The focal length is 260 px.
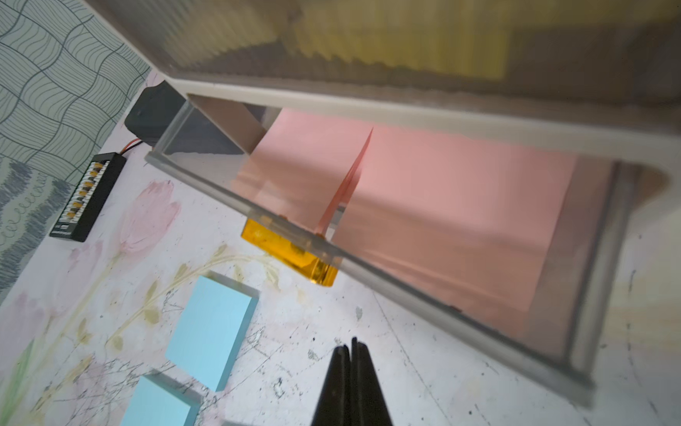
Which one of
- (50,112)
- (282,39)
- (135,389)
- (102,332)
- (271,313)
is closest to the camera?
(282,39)

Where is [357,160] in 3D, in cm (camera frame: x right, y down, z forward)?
(0.9, -2.7, 14.3)

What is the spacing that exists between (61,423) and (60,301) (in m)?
0.158

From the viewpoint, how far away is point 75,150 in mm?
518

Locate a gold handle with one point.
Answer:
[288, 252]

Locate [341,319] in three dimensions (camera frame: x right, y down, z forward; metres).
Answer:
(0.001, 0.084, 0.219)

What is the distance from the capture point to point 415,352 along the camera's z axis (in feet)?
0.625

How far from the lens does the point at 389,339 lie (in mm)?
200

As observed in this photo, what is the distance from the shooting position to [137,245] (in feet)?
1.174

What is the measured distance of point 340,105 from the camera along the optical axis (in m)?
0.081

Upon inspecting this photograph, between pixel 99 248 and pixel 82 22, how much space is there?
0.428m

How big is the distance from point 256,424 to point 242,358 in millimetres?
49

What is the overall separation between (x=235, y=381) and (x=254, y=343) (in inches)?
1.26

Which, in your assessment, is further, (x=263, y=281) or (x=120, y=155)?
(x=120, y=155)

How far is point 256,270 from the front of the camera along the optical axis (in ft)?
0.889

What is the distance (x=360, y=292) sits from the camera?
22.2 cm

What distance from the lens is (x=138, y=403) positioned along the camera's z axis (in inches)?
9.85

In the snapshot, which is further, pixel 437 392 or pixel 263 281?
pixel 263 281
